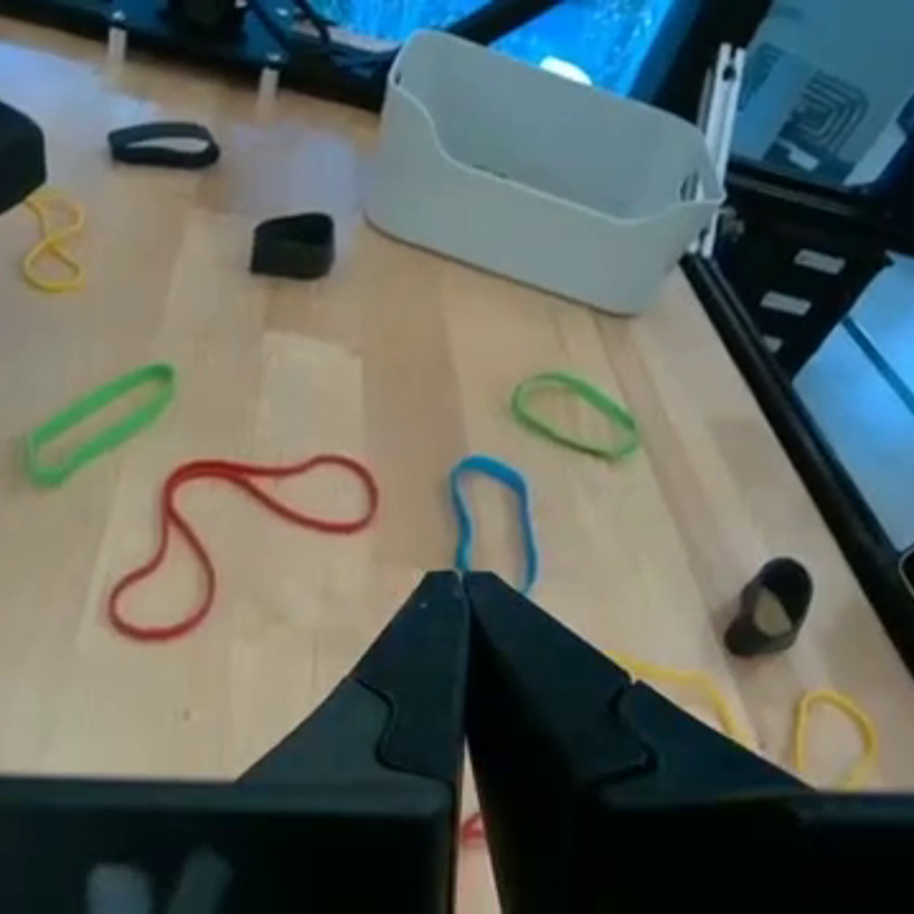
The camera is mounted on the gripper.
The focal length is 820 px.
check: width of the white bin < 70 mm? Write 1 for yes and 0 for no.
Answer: 0
